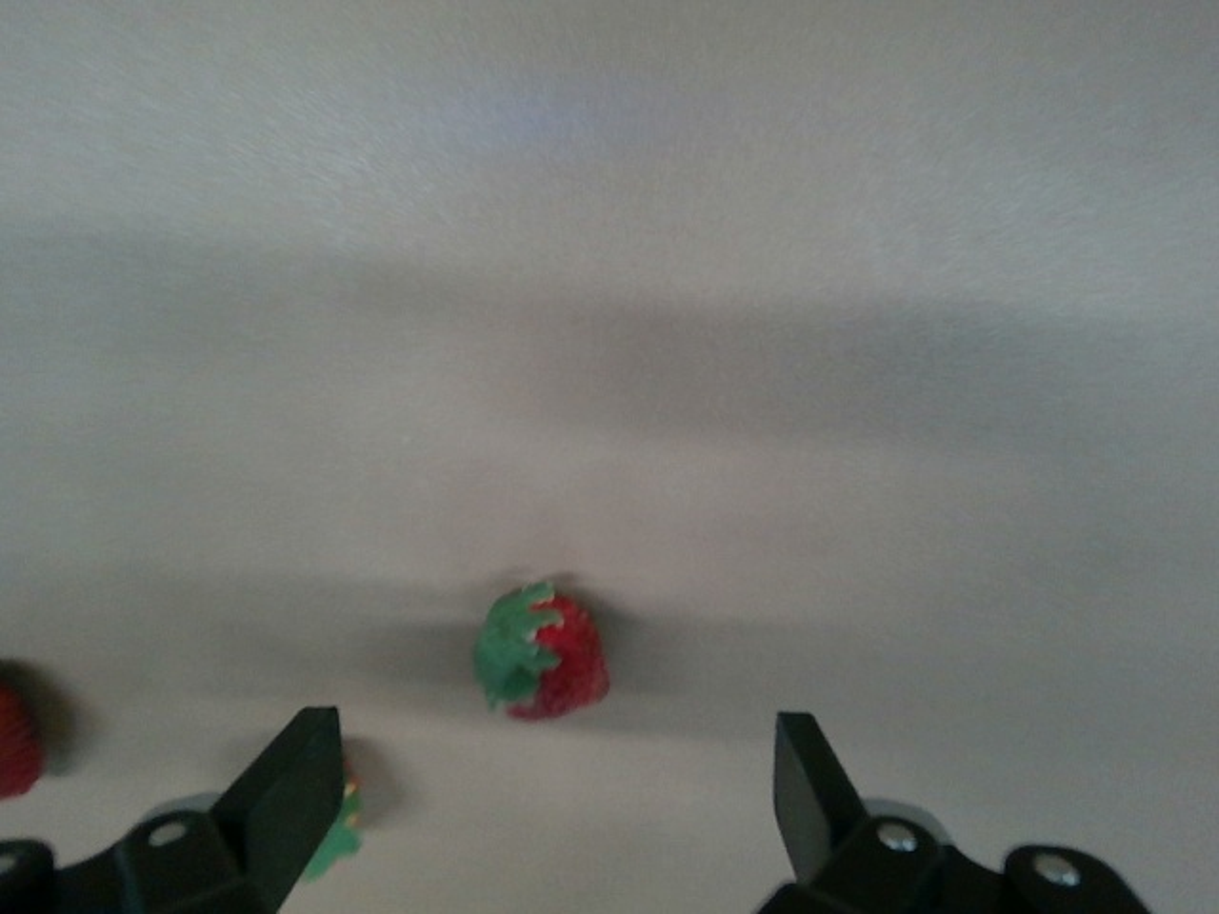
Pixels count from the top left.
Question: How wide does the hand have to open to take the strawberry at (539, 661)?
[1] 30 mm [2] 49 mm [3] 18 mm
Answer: 1

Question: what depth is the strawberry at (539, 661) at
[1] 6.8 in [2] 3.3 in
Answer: 1

